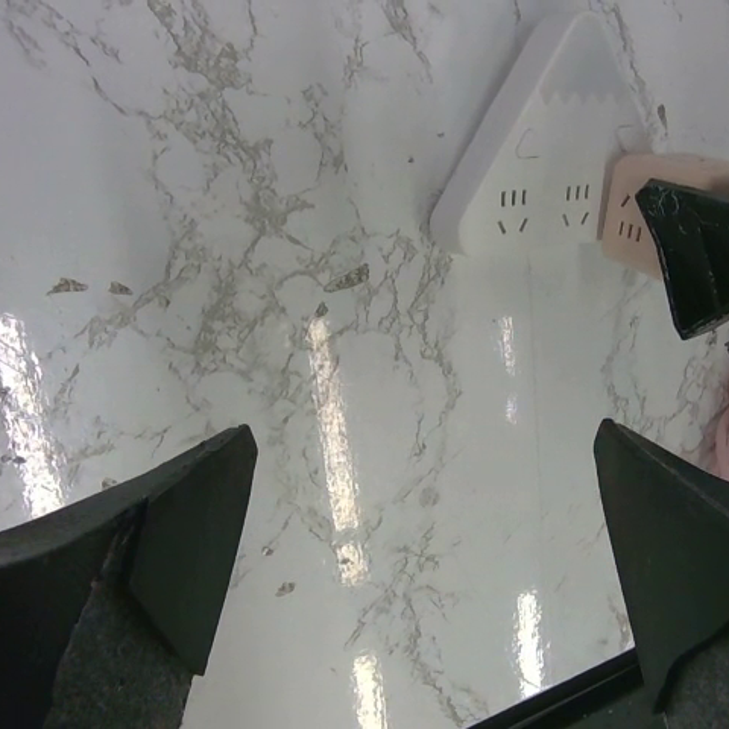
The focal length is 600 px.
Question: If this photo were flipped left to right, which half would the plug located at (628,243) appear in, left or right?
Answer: left

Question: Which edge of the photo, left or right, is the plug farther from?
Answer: left

